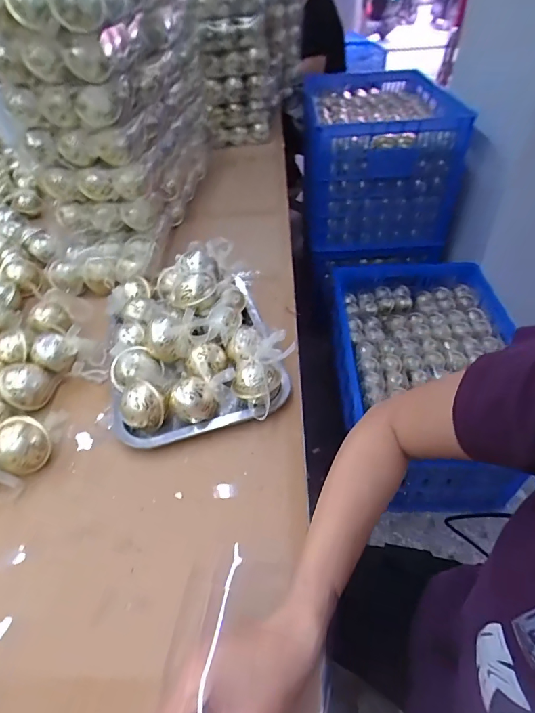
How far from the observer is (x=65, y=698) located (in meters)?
0.310

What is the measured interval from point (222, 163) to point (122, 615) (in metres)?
1.085

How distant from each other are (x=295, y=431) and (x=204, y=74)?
1.032 meters

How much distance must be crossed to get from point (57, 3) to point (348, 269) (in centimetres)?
108.7

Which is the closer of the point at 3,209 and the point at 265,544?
the point at 265,544

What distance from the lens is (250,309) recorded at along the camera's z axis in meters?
0.610

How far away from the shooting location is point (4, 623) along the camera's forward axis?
1.151 feet

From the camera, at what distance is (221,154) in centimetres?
116.2

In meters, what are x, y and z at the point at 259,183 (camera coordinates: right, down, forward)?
(-0.020, -0.451, 1.066)

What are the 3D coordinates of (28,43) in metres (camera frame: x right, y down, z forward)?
(-0.313, -0.408, 0.537)

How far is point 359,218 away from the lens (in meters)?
1.460

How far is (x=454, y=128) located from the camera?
123.6 centimetres

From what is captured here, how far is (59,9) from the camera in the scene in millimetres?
498

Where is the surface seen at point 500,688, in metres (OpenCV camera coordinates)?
(0.149, 0.212, 0.258)

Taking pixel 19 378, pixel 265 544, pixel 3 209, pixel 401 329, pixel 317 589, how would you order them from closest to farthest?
pixel 317 589 < pixel 265 544 < pixel 19 378 < pixel 3 209 < pixel 401 329

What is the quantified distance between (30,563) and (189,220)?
69.1cm

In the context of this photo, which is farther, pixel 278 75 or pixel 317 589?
pixel 278 75

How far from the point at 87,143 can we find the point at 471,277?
123.9cm

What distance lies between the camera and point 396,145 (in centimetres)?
128.1

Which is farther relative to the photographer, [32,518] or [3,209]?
[3,209]

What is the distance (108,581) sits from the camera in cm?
36.8

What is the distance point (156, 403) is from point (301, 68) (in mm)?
1993

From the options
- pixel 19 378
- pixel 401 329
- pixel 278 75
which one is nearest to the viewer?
pixel 19 378
